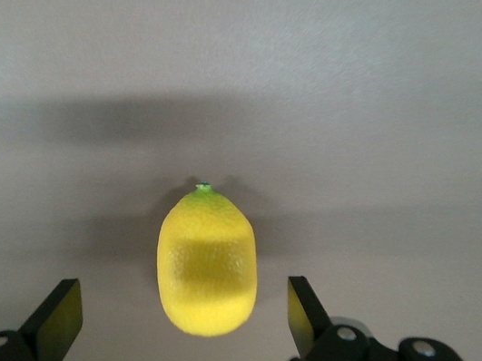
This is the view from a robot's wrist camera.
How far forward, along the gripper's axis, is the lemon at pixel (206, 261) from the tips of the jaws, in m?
0.022 meters.
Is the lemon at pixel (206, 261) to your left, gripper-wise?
No.
